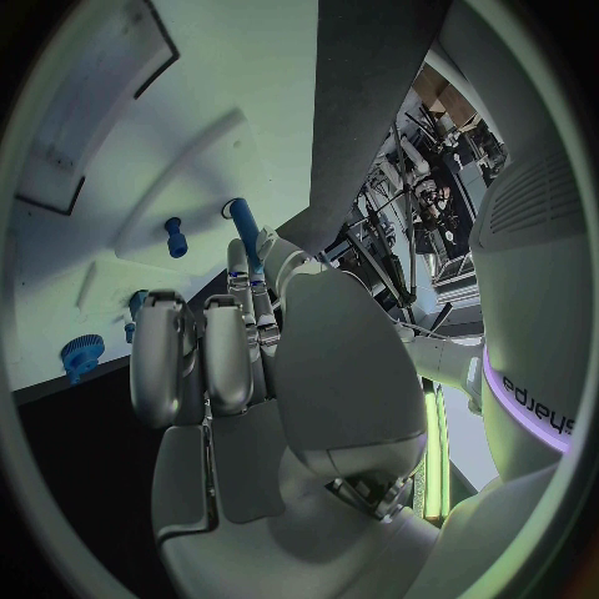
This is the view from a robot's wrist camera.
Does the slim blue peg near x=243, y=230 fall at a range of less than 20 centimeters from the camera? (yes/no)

yes

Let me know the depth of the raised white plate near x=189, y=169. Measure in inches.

3.0

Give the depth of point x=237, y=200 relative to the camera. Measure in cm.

12.5

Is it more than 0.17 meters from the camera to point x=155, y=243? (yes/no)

no

